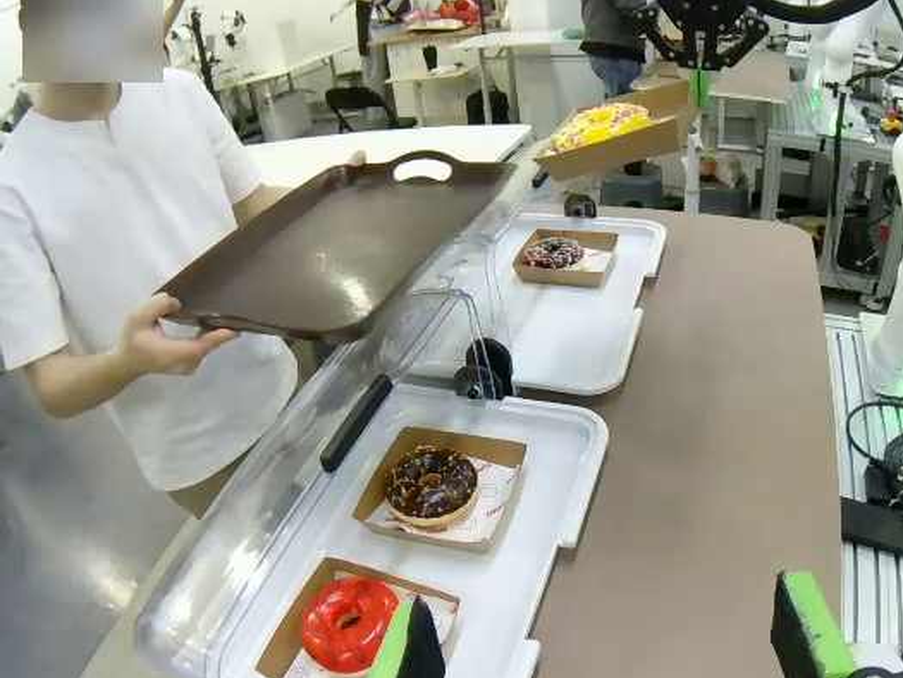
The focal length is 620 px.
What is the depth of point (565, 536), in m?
0.568
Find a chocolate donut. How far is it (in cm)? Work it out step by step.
Position in the image: (552, 253)
Edges: (525, 252), (583, 252)
Size in pixels = 583 − 525 = 58 px
Real size ≈ 9.2 cm
Depth = focal length × real size / size in pixels = 620 × 9.2 / 58 = 98.3 cm
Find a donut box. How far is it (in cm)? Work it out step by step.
Position in the image: (597, 245)
Edges: (517, 256), (613, 259)
Size in pixels = √((613 − 517)² + (259 − 256)²) = 96 px
Real size ≈ 15.4 cm
Depth = focal length × real size / size in pixels = 620 × 15.4 / 96 = 99.5 cm
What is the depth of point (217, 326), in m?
0.485
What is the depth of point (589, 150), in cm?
57.5
